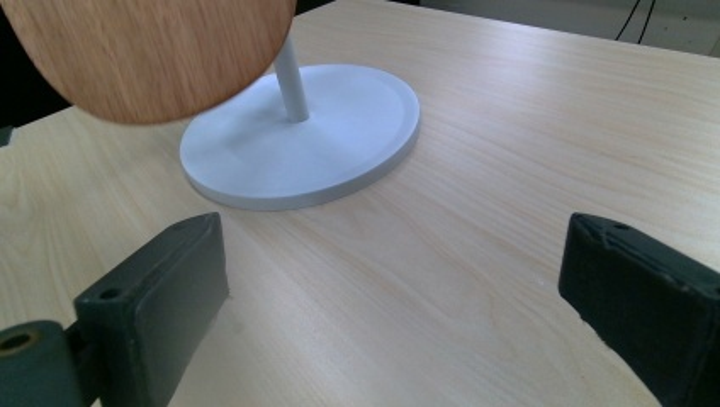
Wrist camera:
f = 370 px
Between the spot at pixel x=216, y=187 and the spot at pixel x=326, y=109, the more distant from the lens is the spot at pixel x=326, y=109.
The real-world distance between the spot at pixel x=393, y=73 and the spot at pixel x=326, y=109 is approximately four inches.
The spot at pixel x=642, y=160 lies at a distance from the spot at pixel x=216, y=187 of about twelve inches.
